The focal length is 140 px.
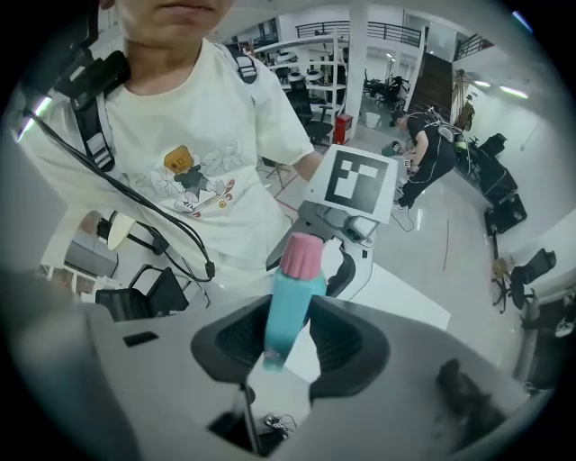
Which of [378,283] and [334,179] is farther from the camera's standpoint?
[378,283]

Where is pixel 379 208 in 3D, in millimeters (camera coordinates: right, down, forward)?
(82, -21, 113)

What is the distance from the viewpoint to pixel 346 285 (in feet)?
0.503

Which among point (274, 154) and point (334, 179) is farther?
point (274, 154)

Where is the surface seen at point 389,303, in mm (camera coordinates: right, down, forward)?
(452, 336, 498)

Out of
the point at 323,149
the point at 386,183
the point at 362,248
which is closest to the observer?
the point at 386,183

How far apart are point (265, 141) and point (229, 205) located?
6.39 inches

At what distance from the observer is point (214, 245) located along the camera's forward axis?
296 millimetres

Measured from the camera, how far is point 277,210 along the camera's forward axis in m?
0.398

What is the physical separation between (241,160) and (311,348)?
694 millimetres

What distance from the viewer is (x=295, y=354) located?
45.4cm

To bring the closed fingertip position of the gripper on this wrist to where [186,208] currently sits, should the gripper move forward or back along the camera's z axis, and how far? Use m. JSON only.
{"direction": "forward", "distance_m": 0.115}

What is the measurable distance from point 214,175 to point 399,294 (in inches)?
32.42

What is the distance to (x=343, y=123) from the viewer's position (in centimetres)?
186.1

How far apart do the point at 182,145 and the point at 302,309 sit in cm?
26.4

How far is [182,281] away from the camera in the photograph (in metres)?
1.337

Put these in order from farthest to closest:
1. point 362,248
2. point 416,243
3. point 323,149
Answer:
point 323,149 > point 416,243 > point 362,248

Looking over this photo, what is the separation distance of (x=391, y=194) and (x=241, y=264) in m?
0.381

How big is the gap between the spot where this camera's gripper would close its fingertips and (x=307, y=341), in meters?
0.559

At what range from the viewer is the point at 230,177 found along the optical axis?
0.847ft

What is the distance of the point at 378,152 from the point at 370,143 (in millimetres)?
321

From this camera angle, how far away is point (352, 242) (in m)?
0.149

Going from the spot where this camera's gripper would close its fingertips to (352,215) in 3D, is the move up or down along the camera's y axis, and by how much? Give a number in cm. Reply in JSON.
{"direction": "up", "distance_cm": 6.8}

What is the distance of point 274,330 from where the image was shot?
81 mm

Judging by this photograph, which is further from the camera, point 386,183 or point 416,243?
point 416,243

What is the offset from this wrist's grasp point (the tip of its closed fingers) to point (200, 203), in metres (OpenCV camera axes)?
(-0.171, -0.108, 0.129)

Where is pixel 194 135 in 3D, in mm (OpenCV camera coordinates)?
(-148, -147, 158)
